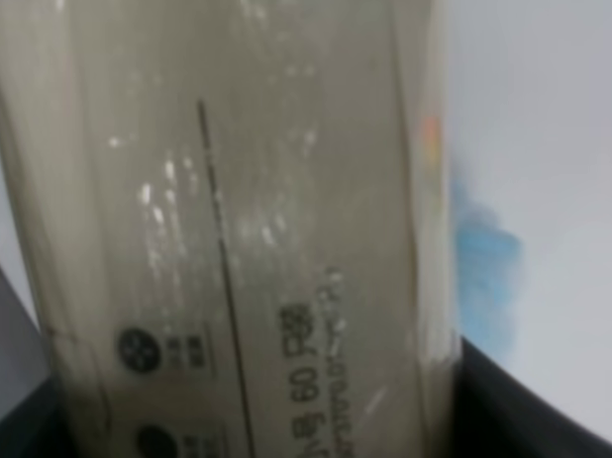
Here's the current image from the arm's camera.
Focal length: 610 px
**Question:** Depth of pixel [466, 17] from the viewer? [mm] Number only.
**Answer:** 378

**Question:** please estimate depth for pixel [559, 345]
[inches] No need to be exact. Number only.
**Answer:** 13

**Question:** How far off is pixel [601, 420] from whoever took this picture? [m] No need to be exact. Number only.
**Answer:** 0.33

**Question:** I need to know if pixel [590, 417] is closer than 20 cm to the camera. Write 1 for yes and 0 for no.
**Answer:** 0

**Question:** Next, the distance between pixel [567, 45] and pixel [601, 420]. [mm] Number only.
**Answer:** 220

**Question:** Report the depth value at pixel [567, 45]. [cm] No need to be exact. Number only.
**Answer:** 37

